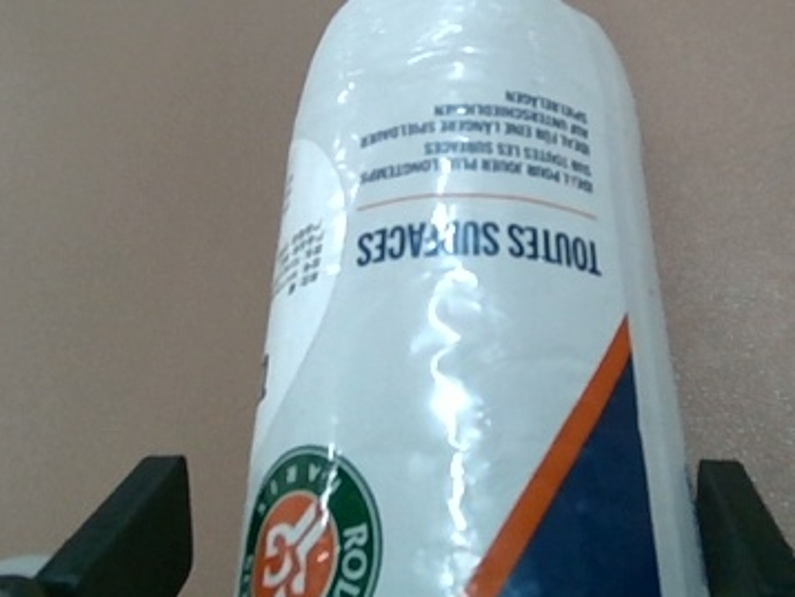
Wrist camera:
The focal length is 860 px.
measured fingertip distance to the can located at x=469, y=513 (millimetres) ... 52
